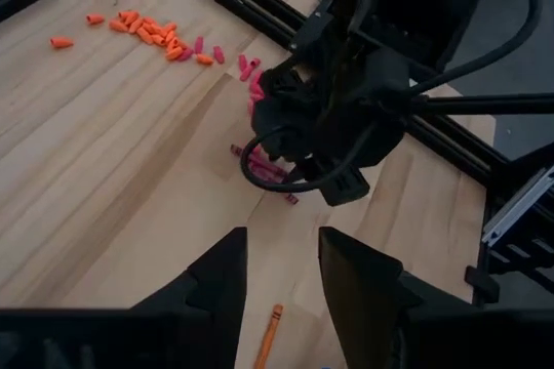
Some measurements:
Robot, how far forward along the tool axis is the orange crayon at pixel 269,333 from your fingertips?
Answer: about 18.3 centimetres
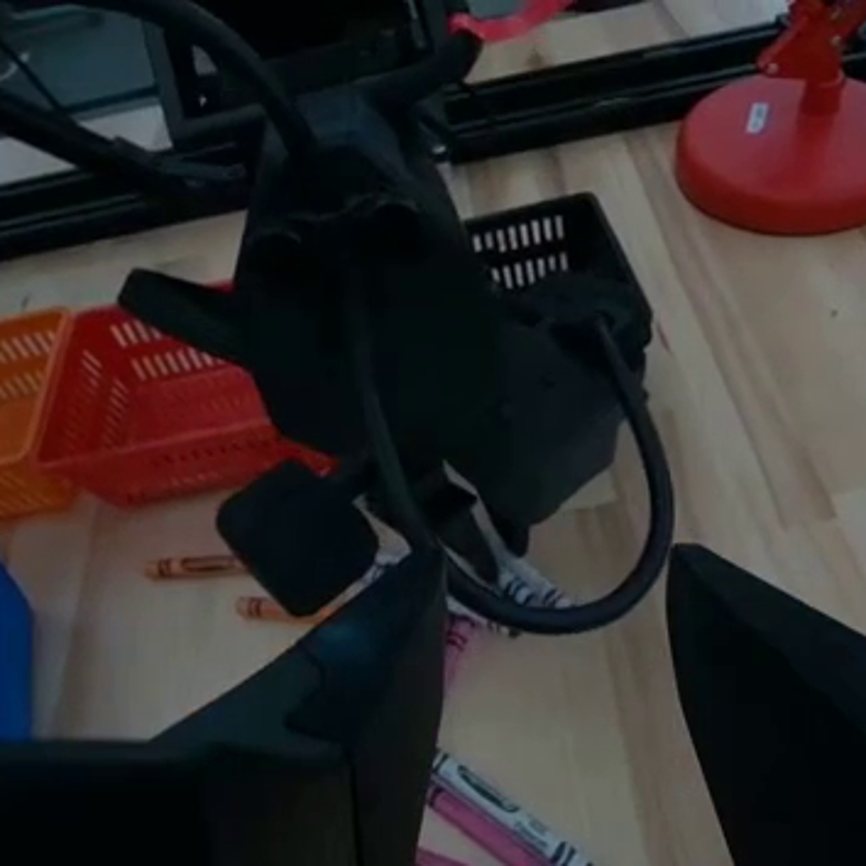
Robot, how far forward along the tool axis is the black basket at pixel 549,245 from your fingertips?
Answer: about 39.0 centimetres
